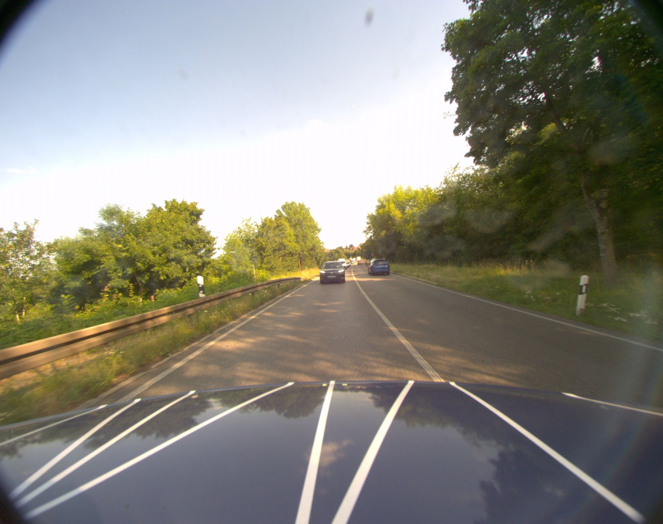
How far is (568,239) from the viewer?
57.1 feet

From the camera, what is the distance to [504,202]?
74.7ft

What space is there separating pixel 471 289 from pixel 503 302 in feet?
10.9

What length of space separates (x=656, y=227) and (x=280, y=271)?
122ft

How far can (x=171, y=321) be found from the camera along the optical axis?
4835 mm

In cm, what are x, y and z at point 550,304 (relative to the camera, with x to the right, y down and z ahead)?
(710, 129, 759)

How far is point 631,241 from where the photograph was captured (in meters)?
14.2

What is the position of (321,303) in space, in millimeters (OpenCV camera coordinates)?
(-467, 1567, 9314)

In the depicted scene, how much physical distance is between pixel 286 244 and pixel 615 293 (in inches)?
1291

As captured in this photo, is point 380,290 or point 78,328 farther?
point 380,290

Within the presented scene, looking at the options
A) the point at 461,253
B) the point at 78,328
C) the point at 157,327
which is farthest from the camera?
the point at 461,253

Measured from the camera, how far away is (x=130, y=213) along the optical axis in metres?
15.0

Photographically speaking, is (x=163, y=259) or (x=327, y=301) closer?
(x=327, y=301)

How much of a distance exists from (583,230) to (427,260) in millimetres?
23245

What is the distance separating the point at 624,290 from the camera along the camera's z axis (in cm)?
805

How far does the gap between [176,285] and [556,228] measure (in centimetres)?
3453

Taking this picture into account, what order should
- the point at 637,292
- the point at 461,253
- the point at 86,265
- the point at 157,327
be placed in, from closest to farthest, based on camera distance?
the point at 157,327 < the point at 637,292 < the point at 86,265 < the point at 461,253

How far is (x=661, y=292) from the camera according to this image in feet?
22.5

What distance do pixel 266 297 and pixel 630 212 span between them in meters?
24.4

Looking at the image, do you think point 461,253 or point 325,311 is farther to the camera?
point 461,253

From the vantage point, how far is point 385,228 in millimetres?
46411

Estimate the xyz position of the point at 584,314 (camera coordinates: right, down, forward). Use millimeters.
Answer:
(6100, 1197, 5643)

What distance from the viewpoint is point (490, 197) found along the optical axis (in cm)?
2468
